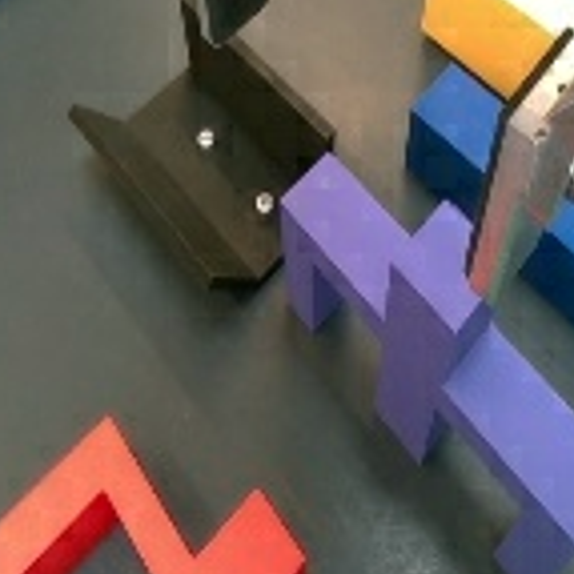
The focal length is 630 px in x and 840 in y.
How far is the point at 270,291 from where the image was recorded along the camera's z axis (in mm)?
335

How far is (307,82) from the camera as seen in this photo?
39.4 cm

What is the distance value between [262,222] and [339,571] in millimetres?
143

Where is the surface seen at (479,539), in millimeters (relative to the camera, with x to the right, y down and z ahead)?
(86, 85, 278)

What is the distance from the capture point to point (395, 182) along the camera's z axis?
35.9 cm

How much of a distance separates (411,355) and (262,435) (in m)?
0.091

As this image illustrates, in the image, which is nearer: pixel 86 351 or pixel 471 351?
pixel 471 351

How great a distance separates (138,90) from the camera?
15.67 inches

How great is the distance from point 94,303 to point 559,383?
241mm

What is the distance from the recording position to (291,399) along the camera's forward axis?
0.310 meters

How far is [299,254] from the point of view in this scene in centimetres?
28.5

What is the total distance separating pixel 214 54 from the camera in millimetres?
360

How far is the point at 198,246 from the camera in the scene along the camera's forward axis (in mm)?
312

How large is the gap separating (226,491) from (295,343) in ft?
0.214

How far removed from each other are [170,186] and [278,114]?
0.223 ft

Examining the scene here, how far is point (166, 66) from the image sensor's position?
40.6 centimetres

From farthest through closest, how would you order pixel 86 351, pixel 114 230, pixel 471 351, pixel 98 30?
1. pixel 98 30
2. pixel 114 230
3. pixel 86 351
4. pixel 471 351

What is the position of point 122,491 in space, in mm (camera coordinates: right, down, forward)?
(-68, 63, 265)

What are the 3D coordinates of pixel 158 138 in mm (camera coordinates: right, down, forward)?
(-76, -66, 373)

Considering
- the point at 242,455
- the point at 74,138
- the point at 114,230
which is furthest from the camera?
the point at 74,138

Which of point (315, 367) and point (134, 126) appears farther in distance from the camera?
point (134, 126)

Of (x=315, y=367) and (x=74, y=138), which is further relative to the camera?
(x=74, y=138)

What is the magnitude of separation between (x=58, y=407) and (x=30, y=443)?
0.017m
